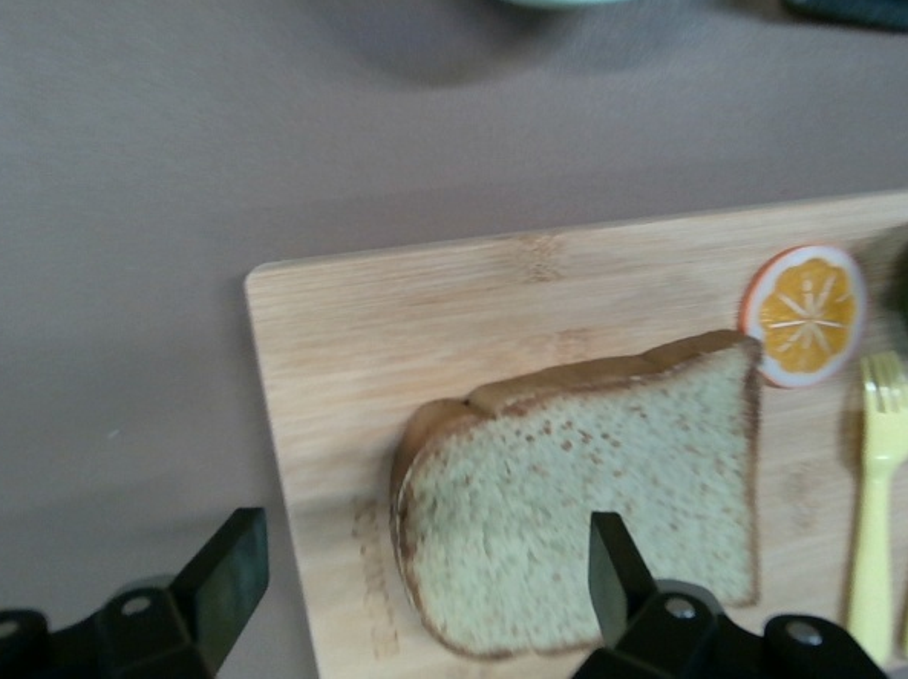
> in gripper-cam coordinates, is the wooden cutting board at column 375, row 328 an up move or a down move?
Up, in the image.
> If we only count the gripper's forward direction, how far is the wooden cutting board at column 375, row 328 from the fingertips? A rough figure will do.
I'd say 2 in.
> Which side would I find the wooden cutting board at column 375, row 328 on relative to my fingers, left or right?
Left, that's it.
